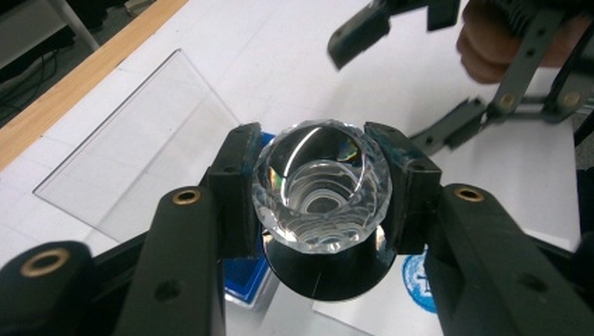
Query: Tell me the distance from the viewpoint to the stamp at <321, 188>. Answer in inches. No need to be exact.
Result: 4
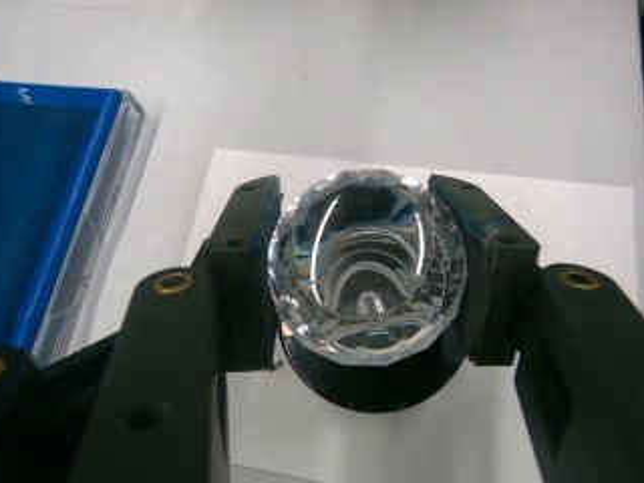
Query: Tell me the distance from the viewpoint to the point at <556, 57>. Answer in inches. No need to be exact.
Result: 6
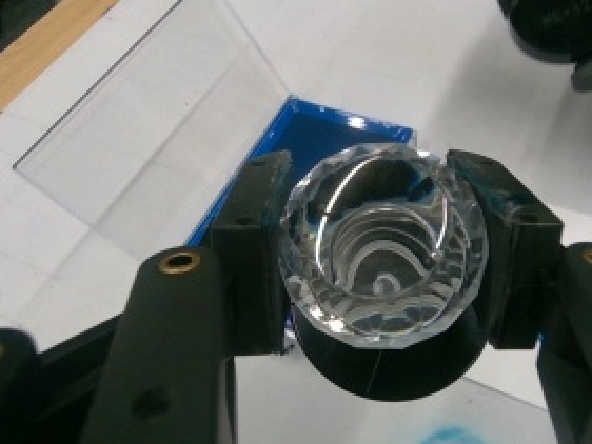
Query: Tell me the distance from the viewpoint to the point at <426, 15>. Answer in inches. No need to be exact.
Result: 13
